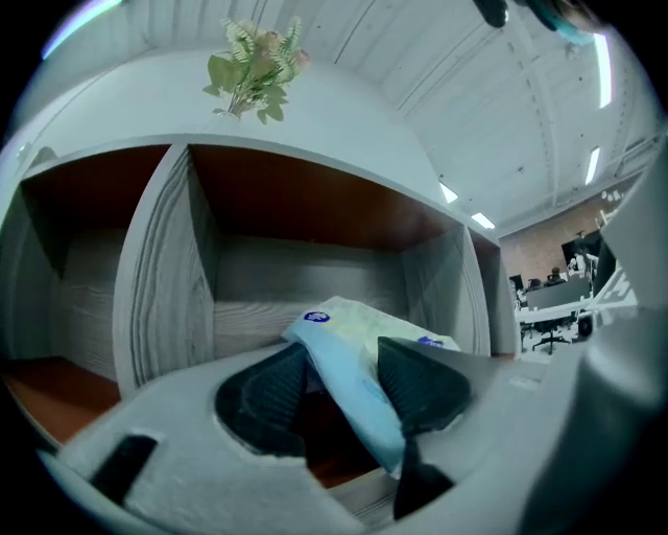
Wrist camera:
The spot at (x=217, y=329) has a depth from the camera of 14.5 cm.
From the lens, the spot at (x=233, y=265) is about 17.0 cm away.
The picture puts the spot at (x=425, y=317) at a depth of 23.5 cm.
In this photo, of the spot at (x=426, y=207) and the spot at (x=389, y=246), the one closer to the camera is the spot at (x=426, y=207).
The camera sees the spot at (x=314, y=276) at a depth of 21.1 cm.
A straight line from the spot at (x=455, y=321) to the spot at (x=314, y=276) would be 20.9 cm long.
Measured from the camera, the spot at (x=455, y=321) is 18.5 cm away.
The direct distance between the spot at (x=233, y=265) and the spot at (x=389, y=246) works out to 23.3 cm.
